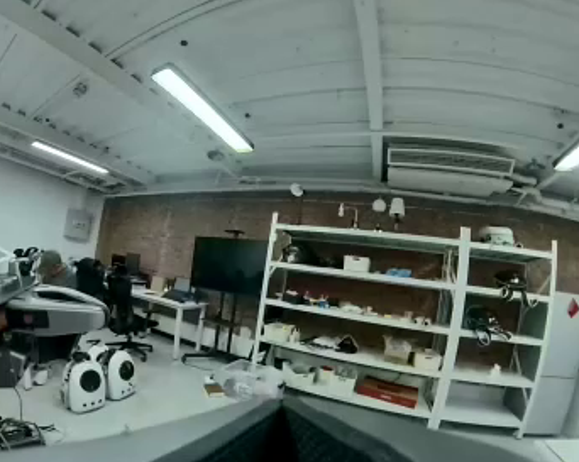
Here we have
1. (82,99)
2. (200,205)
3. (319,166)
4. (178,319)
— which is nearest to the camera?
(82,99)

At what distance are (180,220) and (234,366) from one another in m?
2.605

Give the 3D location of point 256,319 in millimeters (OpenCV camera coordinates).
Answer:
(-440, 1159, 3199)

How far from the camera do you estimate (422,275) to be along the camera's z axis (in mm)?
2678

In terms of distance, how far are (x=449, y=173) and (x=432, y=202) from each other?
22.18 inches

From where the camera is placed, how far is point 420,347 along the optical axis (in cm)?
223.5

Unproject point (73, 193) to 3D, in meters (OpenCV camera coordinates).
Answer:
(-4.517, -0.958, 4.459)

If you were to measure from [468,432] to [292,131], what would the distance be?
138.09 inches

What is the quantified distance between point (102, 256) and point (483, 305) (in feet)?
21.570

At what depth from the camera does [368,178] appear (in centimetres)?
315.8

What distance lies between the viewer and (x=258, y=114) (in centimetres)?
244.6

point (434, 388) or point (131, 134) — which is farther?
point (131, 134)

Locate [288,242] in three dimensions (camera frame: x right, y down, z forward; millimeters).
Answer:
(-10, 148, 3228)

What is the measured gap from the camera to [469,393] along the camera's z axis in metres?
2.129

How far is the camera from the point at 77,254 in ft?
14.643

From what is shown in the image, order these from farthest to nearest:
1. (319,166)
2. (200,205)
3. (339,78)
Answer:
(200,205)
(319,166)
(339,78)

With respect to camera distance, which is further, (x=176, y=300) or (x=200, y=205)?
(x=200, y=205)

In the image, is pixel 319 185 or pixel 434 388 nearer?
pixel 434 388

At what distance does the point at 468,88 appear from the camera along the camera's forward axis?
1.599 metres

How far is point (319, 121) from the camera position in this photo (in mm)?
2432

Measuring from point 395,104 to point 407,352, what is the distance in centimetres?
218.3

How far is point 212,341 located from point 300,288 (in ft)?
4.930

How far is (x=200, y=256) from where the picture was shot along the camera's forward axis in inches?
127.72
